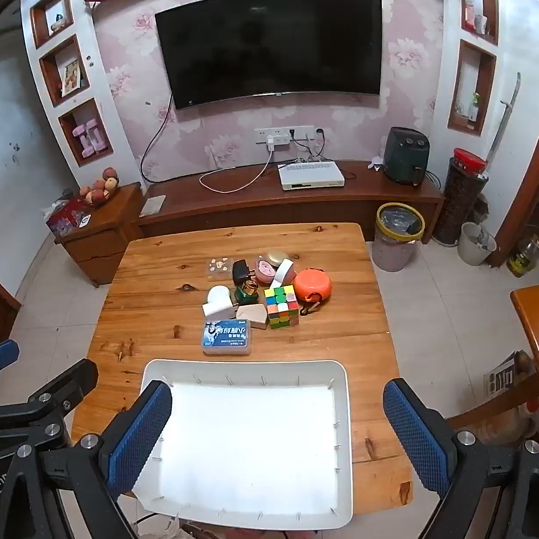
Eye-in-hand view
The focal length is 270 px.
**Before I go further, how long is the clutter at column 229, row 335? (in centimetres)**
8.7 cm

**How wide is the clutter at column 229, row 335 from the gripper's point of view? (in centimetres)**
6.1 cm

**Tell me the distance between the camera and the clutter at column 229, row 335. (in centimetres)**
46.8 cm

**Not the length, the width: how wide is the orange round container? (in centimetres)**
7.3 cm

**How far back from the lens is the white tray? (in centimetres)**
38.7 cm

